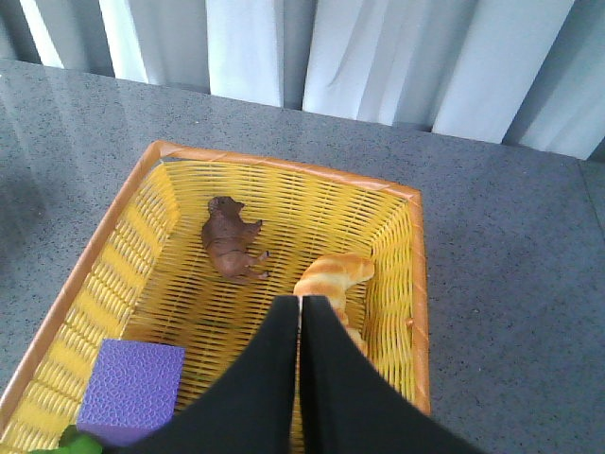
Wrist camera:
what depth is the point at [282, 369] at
0.078 metres
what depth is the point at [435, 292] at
0.484 metres
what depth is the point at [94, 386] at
0.320 metres
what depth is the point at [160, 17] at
0.597 metres
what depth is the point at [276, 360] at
0.081 metres
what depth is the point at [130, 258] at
0.425 metres
